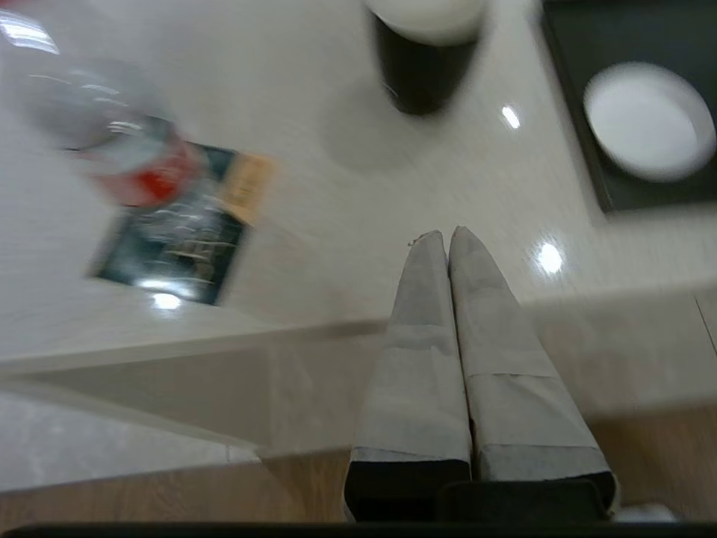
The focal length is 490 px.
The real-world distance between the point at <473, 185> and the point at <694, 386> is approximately 110 centimeters.
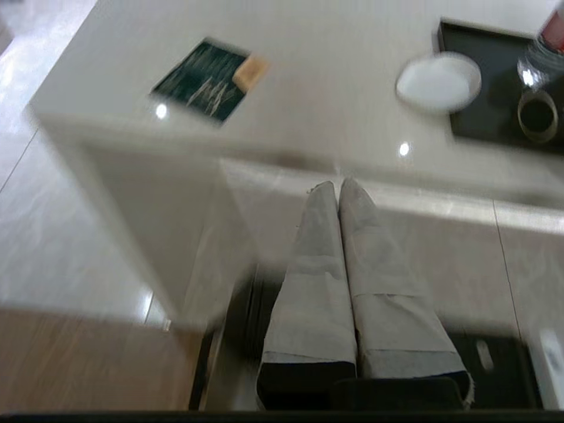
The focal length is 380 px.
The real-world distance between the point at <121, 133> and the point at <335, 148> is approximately 24 centimeters.
